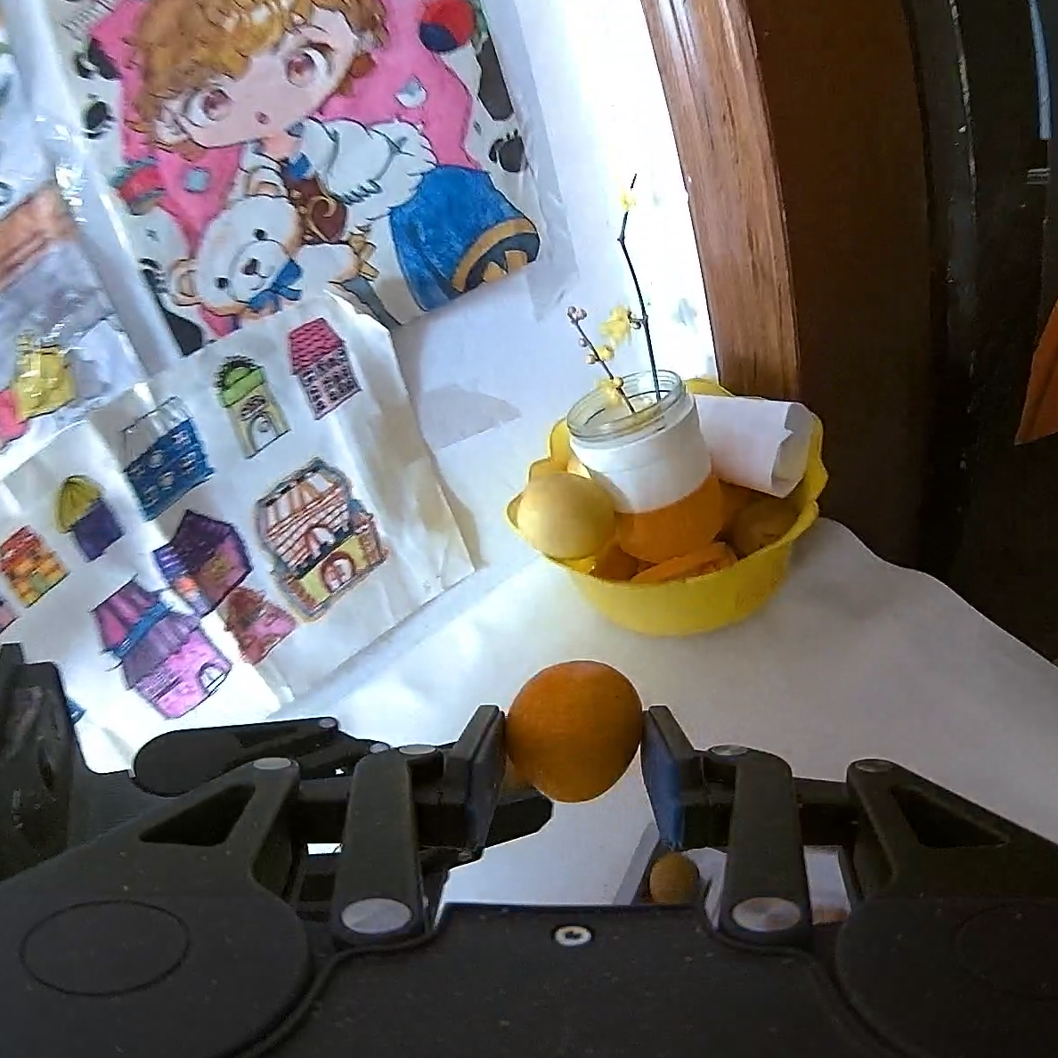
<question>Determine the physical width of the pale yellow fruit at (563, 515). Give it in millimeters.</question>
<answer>63 mm</answer>
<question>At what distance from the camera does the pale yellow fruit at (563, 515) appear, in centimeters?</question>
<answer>41.0 cm</answer>
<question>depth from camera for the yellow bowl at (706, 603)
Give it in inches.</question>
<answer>17.2 in</answer>
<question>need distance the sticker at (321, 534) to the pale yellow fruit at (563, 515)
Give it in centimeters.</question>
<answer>17.0 cm</answer>
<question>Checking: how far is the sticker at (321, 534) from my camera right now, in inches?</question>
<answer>17.1 in</answer>
